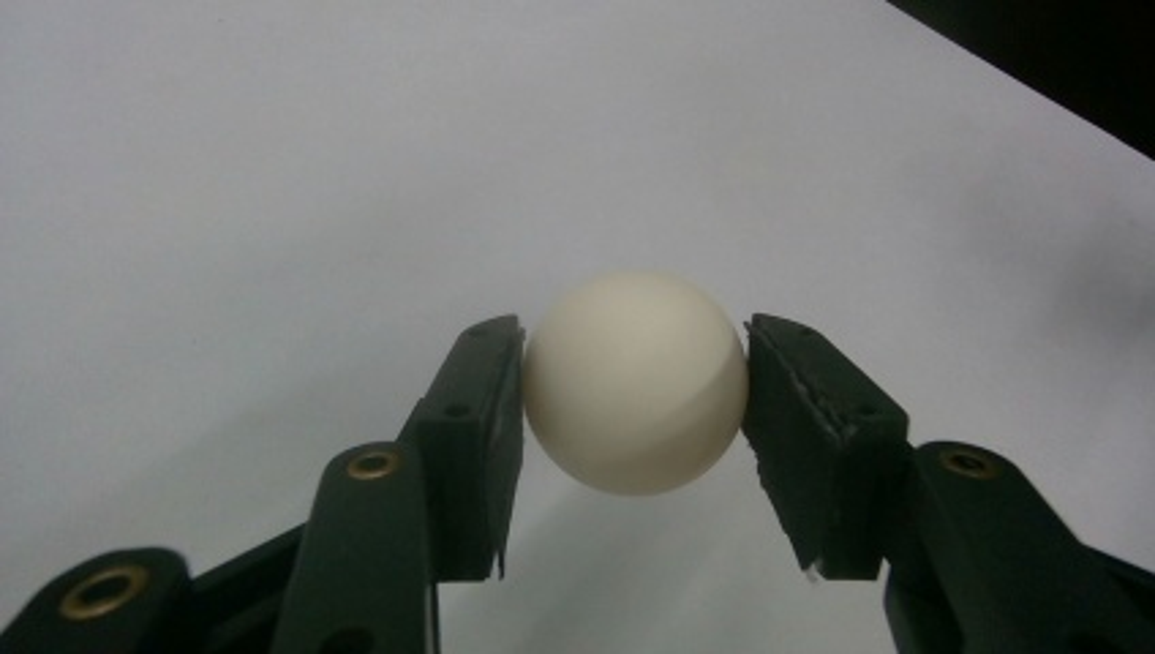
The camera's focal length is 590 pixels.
**Question:** With the gripper opened to 20 mm, will the white ball fit between the fingers?
**Answer:** No

